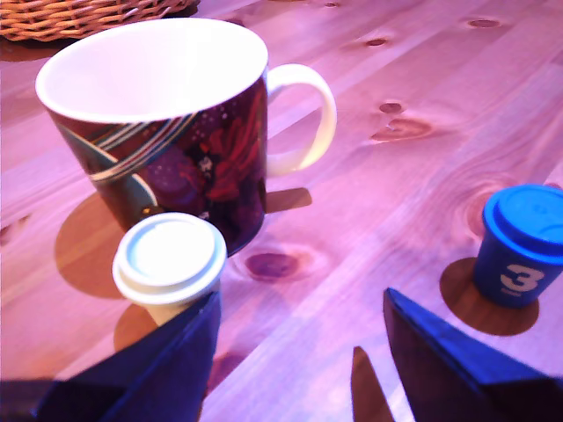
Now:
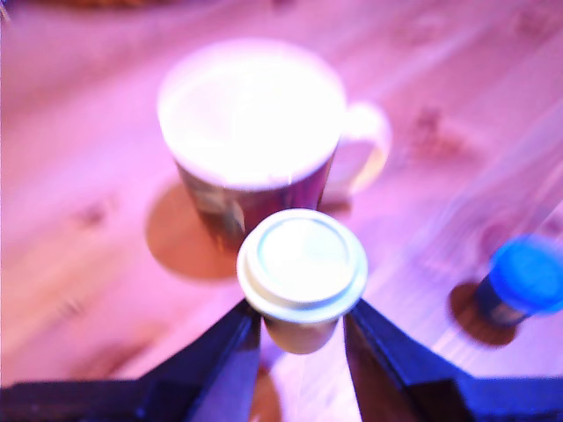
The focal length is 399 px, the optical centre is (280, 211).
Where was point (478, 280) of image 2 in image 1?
[475, 257]
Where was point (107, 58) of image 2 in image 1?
hidden
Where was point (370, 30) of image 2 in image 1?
[321, 44]
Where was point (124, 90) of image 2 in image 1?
hidden
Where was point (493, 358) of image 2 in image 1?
[513, 348]
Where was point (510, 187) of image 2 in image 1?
[494, 159]
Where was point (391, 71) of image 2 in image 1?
[345, 73]
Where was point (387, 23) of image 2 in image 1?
[338, 37]
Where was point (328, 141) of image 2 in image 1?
[245, 77]
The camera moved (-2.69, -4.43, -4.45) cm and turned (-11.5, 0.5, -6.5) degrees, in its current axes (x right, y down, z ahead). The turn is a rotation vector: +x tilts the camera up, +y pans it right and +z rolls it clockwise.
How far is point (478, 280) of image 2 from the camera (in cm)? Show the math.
Same point in image 1: (475, 257)
Lens distortion: small
Corrected for the turn = (475, 257) rotated by (11.5, -0.5, 6.5) degrees = (467, 198)
Disparity in y = 198 - 280 = -82 px
Pixels from centre = 198 - 211 = -13 px
Depth = (focal length × move down - pixels from centre × move ahead) / disparity = (399 × (-4.43) - (-13) × (-4.45)) / (-82) = (-1767.57 - 57.85) / (-82) = -1825.42 / (-82) = 22.3 cm
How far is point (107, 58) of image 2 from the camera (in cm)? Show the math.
Same point in image 1: hidden, so can't triangulate
Depth ≈ 31.8 cm
